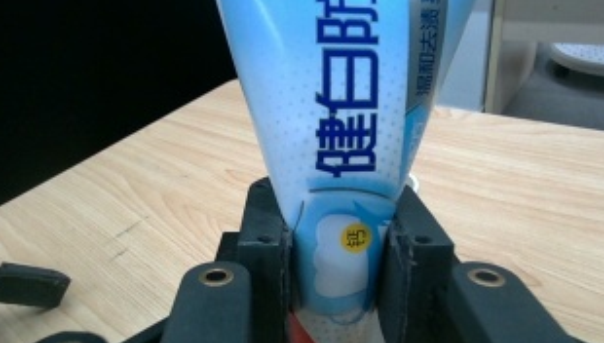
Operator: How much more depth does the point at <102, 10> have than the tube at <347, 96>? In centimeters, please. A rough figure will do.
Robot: Just about 115cm.
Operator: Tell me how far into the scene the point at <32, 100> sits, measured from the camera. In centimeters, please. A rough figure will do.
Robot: I'd say 113cm.
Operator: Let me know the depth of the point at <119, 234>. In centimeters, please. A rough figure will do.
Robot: Maybe 33cm.
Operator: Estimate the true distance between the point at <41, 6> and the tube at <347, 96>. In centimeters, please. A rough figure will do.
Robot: Roughly 130cm.
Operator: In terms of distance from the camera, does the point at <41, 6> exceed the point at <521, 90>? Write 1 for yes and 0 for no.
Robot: 0
